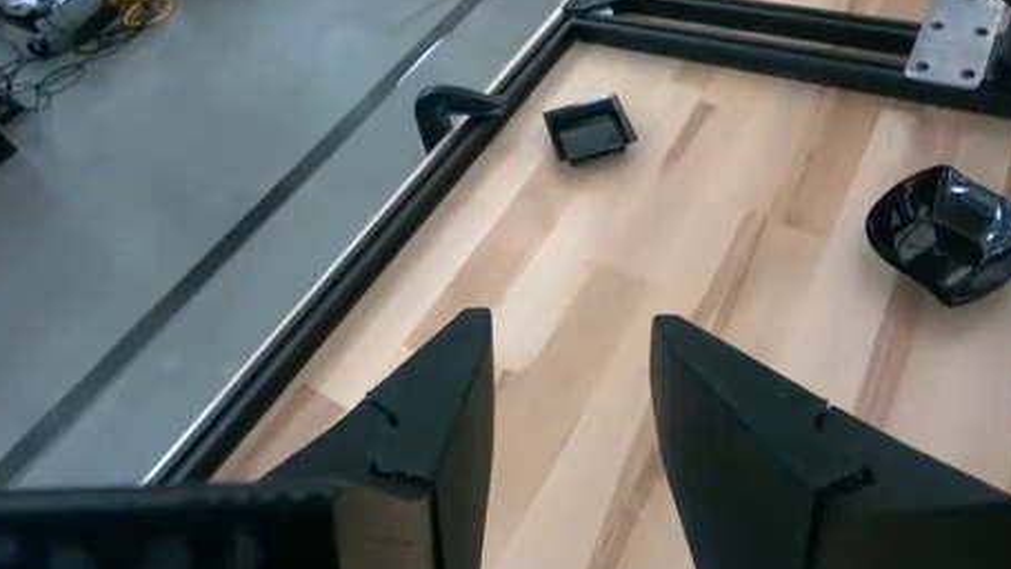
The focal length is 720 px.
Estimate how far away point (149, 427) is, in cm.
153.3
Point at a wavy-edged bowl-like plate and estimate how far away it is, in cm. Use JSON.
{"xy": [952, 230], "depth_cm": 42.5}
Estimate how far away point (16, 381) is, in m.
1.702
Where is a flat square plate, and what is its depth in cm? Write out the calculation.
Pixel: (589, 130)
Edges: (552, 139), (627, 121)
Size in pixels = sqrt((627 - 552)^2 + (139 - 121)^2) = 77 px
Actual size: about 6.1 cm
Distance from the camera = focal length * actual size / size in pixels = 720 * 6.1 / 77 = 57.0 cm
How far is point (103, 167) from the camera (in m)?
2.237
